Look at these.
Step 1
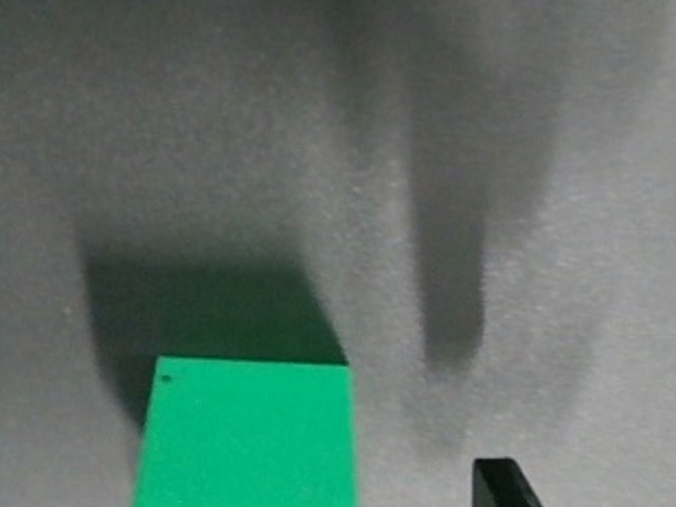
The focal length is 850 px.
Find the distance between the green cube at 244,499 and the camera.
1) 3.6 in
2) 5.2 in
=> 2
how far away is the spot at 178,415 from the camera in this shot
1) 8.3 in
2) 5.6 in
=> 2
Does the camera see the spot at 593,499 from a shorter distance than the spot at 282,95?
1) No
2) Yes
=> 1
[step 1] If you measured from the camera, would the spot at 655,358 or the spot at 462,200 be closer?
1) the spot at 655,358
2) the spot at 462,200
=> 2
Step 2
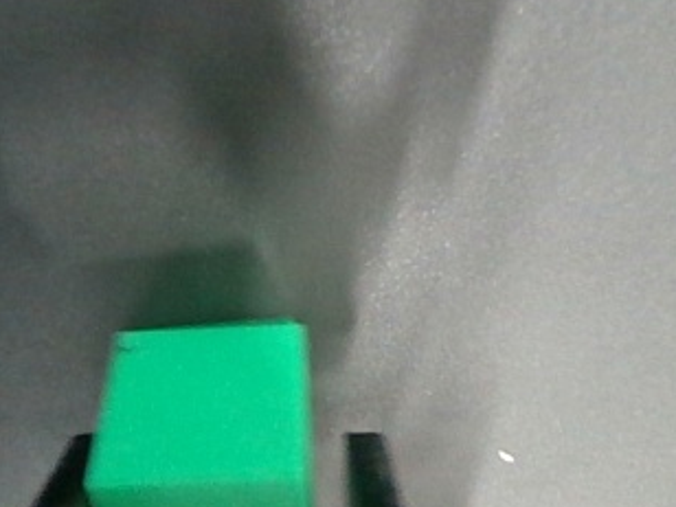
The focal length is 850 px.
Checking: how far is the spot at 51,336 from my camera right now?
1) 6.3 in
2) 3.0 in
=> 1
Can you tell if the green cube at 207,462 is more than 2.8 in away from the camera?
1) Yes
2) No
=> 1
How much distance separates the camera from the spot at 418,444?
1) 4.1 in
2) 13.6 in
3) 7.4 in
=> 3
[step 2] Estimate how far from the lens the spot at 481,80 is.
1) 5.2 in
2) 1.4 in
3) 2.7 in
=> 1
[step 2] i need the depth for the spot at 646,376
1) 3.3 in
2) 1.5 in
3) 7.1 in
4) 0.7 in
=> 3
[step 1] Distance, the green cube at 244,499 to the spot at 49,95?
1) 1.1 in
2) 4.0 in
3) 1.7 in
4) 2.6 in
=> 4
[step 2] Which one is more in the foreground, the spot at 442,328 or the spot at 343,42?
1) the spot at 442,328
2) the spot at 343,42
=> 2
